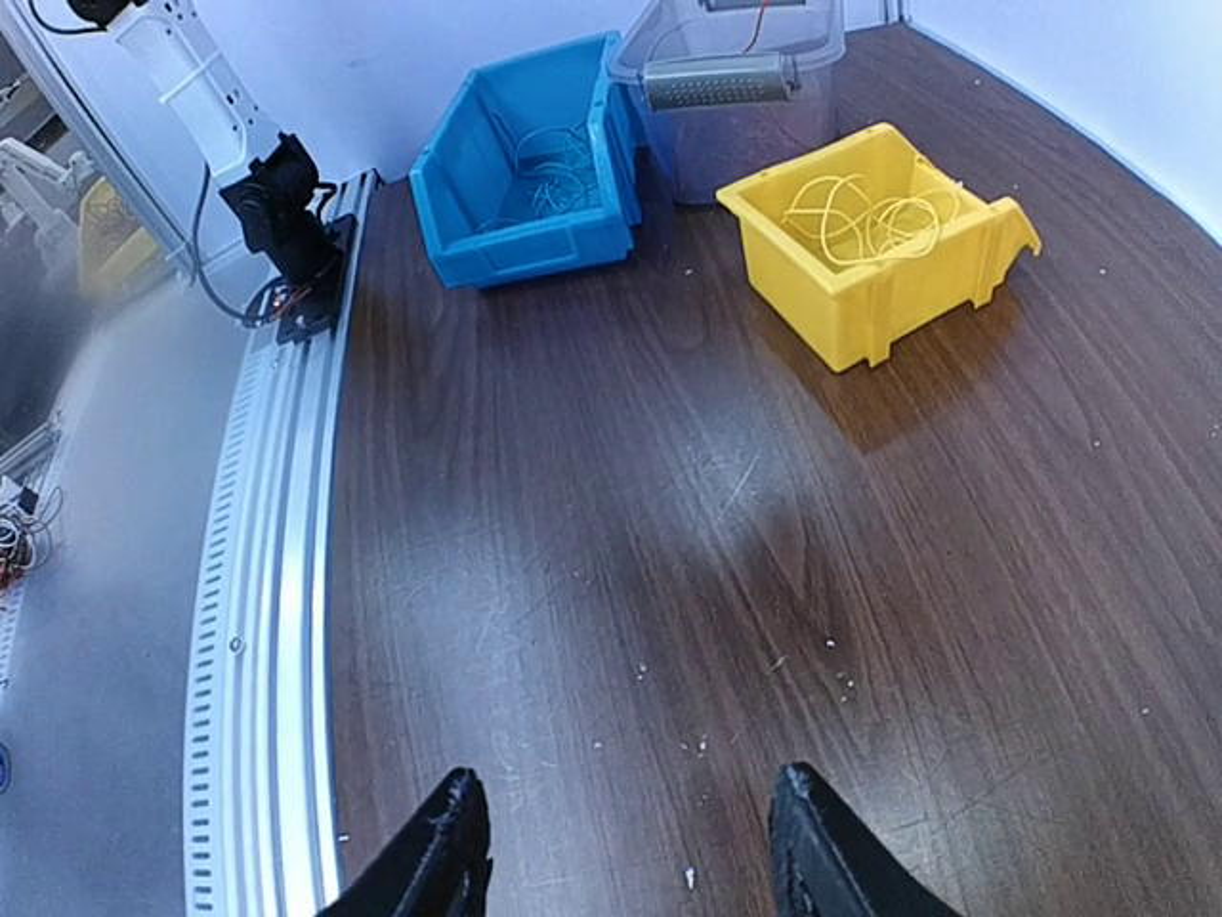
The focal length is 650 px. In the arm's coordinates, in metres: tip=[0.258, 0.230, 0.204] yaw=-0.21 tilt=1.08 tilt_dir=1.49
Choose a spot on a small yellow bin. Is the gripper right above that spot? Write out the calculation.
Small yellow bin: at (850, 310)
Going straight down, the gripper lands at: (735, 844)
Offset right in the picture ~ 0.091 m
Offset up in the picture ~ 0.241 m
Picture right, in the arm's axes = (cos(yaw), sin(yaw)) = (cos(-0.21), sin(-0.21)) = (0.978, -0.208)
Picture up, in the arm's axes = (-sin(yaw), cos(yaw)) = (0.208, 0.978)
Move = offset right * picture right + offset up * picture up = 0.091 * (0.978, -0.208) + 0.241 * (0.208, 0.978) = (0.139, 0.217) m
Target = tip + move = (0.258, 0.230) + (0.139, 0.217) = (0.397, 0.447) m
Distance to move = sqrt(0.139**2 + 0.217**2) = 0.258 m
Lined up (within 0.02 m)? 0.258 >= 0.02, so no
